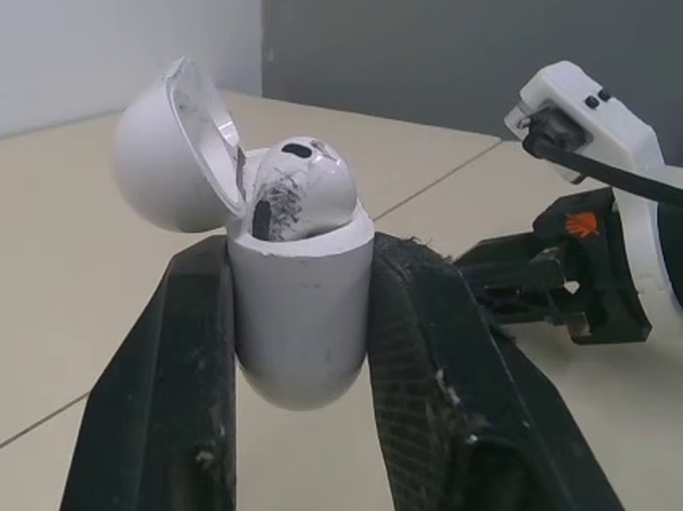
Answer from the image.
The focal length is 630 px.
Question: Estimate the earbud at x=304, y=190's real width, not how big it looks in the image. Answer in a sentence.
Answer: That'd be about 0.013 metres.

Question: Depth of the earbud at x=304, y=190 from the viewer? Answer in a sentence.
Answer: That's 0.080 metres.

